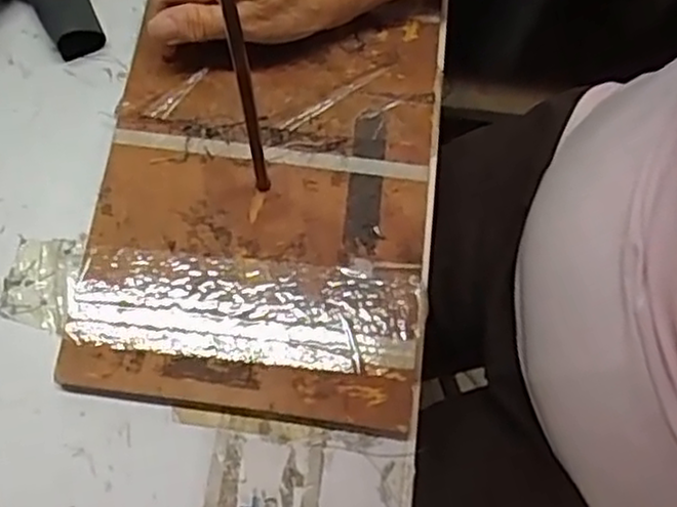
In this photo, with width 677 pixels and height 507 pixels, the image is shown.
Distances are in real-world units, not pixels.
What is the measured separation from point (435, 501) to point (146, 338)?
0.22 metres

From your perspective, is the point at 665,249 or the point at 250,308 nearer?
the point at 665,249

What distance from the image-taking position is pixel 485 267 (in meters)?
0.45

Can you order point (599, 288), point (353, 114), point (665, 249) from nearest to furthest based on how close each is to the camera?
point (665, 249) < point (599, 288) < point (353, 114)

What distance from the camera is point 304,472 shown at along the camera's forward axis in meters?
0.38

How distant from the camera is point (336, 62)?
1.433ft

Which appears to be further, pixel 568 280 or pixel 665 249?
pixel 568 280

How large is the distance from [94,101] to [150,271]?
0.392ft

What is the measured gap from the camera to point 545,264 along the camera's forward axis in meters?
0.41

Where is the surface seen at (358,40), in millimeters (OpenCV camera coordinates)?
(12, -126, 440)

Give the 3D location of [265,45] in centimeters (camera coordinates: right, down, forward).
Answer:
(-4.1, -11.8, 41.8)

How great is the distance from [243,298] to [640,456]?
205mm

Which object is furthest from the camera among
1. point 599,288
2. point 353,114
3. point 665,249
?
point 353,114

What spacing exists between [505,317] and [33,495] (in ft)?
0.88

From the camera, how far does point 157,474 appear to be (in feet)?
1.22

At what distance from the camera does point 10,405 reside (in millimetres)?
377

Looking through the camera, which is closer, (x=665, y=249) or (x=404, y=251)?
(x=665, y=249)

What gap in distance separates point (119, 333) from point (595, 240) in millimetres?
241

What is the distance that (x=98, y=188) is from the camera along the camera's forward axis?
41.6 centimetres

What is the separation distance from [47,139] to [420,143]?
0.22 metres

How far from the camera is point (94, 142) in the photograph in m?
0.43

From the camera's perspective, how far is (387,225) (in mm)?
406

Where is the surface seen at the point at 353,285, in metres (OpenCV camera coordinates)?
(0.007, 0.016, 0.395)
